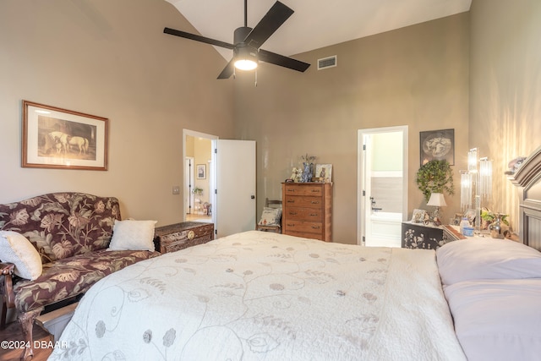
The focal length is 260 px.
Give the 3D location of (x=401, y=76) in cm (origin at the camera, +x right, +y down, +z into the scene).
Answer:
(200, -159, 402)

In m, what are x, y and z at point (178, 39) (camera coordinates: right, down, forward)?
(-1.41, -2.16, 4.03)

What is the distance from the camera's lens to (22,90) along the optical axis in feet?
8.13

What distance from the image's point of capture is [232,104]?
5.36m

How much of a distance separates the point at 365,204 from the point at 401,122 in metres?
1.40

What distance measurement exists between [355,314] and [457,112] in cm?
381

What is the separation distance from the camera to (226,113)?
5.21 metres

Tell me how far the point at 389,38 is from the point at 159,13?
11.3 feet

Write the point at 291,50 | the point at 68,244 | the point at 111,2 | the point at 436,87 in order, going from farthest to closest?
the point at 291,50
the point at 436,87
the point at 111,2
the point at 68,244

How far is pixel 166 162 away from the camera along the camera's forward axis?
394cm

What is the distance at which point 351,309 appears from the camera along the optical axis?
1.05m

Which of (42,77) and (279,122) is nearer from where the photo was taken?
(42,77)

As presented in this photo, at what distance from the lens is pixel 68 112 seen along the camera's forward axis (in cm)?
279

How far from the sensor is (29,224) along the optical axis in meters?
2.37

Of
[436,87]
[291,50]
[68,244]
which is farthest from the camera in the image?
[291,50]

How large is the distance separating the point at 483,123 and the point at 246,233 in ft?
9.66

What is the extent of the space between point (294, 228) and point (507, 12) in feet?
11.5

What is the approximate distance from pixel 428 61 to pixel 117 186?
4632 millimetres

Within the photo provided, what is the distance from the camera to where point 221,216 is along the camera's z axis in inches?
191

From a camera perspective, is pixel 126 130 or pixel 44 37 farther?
pixel 126 130

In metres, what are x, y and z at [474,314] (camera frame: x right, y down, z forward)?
(0.66, 0.43, 0.85)

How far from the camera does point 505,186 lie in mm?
2363

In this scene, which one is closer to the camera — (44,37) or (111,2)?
(44,37)
